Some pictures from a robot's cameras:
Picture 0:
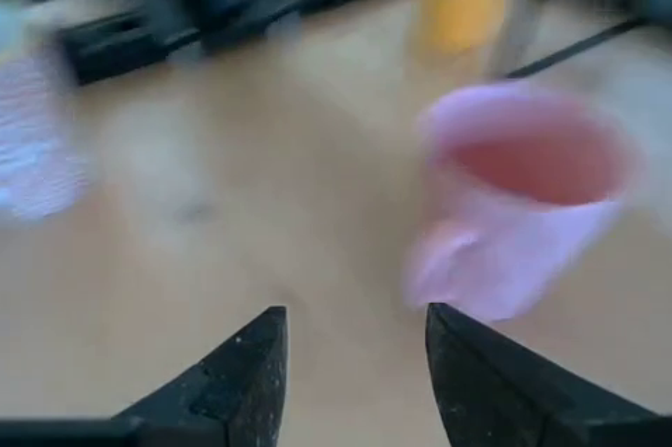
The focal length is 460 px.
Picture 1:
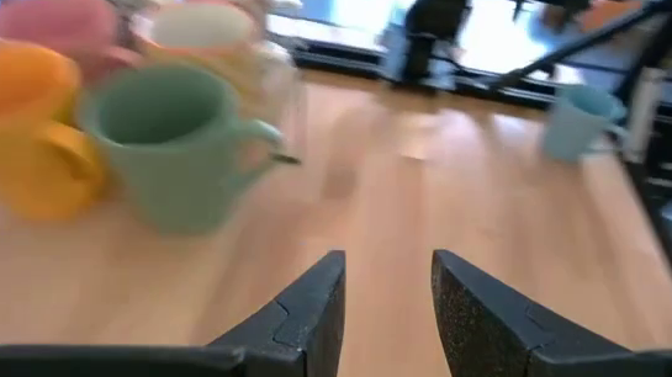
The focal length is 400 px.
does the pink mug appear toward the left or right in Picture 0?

right

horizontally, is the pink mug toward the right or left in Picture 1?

left

